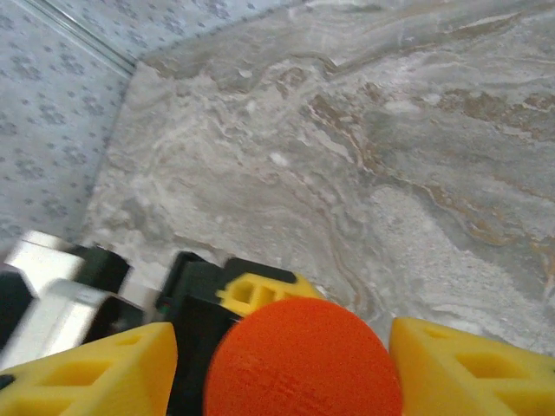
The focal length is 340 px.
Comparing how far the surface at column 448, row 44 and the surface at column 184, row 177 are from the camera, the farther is the surface at column 184, row 177.
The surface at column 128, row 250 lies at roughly 549 millimetres from the camera.
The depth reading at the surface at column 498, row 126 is 306 millimetres.
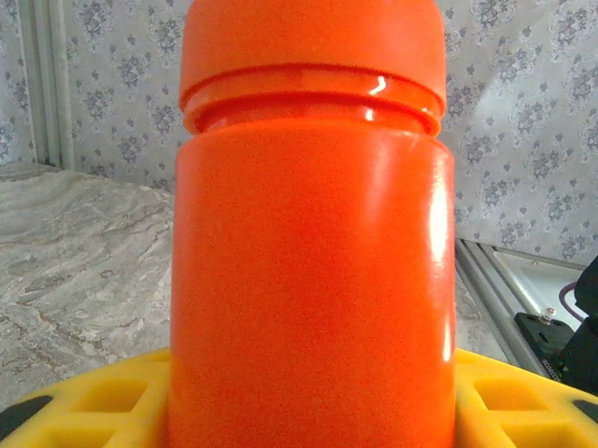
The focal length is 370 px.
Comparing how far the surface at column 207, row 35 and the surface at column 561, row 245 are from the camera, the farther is the surface at column 561, row 245.
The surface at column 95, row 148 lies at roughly 646 millimetres from the camera.
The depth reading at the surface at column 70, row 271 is 374 millimetres.
